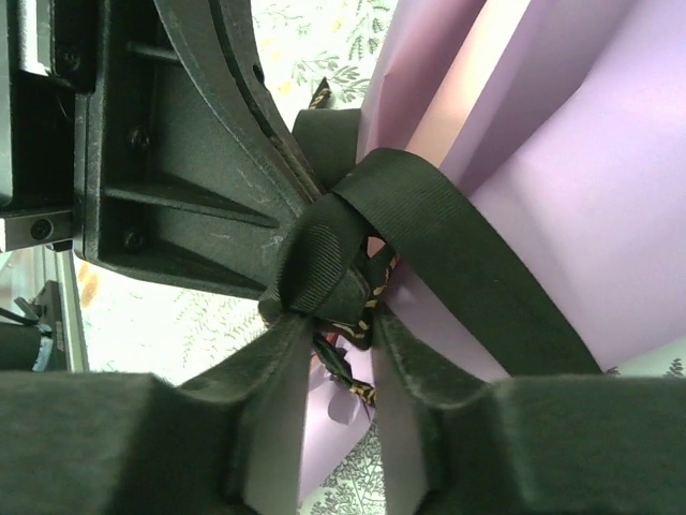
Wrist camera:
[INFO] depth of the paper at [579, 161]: 12 cm.
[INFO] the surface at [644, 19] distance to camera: 12 cm.
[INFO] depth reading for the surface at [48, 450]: 3 cm.
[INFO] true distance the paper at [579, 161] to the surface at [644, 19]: 5 cm.
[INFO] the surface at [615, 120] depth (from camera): 12 cm.
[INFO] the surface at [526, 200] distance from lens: 13 cm.
